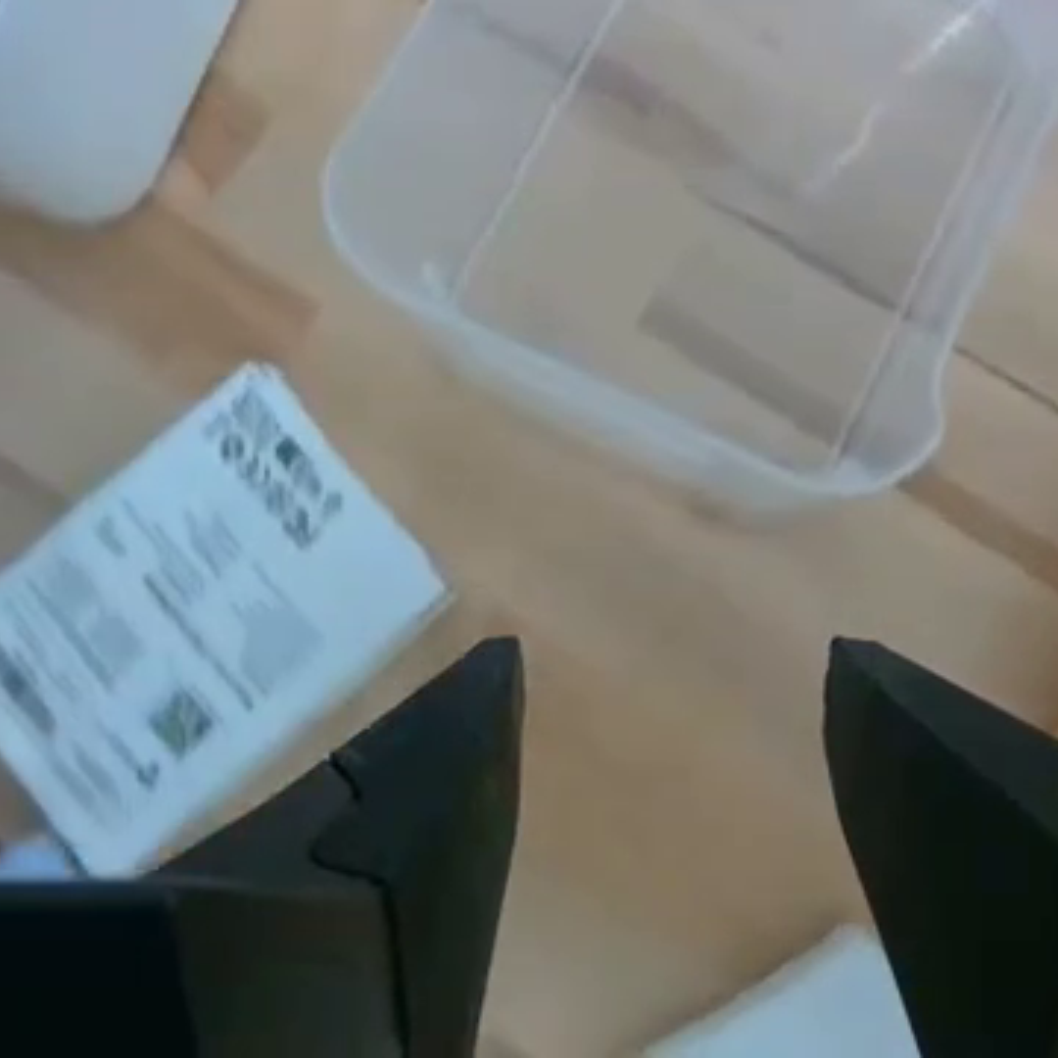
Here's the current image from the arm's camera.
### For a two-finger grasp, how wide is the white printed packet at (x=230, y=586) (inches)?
Roughly 4.3 in

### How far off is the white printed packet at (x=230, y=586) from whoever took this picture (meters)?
Roughly 0.241 m

